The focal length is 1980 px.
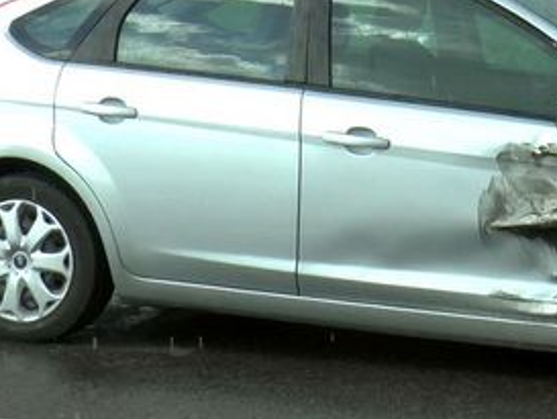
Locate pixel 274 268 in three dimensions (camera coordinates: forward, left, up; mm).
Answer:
(7477, 15, -222)

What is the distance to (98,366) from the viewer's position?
7.73m

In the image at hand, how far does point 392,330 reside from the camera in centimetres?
738

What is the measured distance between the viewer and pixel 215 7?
25.6ft

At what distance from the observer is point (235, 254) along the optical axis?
7.56 m

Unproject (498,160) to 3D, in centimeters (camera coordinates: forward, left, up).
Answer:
(703, -78, 17)

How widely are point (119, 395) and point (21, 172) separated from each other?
122cm

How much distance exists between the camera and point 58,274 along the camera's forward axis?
7956 mm

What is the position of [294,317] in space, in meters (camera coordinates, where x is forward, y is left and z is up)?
(7.57, -0.06, -0.41)

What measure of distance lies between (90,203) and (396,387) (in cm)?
144

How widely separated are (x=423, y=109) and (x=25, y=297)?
6.16 feet

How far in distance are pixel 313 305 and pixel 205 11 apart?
1.27 meters

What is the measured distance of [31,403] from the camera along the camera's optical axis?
7.18 metres

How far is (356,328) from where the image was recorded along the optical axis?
7509 mm

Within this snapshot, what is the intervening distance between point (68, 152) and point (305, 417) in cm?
161

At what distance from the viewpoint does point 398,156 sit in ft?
23.6

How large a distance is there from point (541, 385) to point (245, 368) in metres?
1.16

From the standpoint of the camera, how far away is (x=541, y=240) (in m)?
7.00
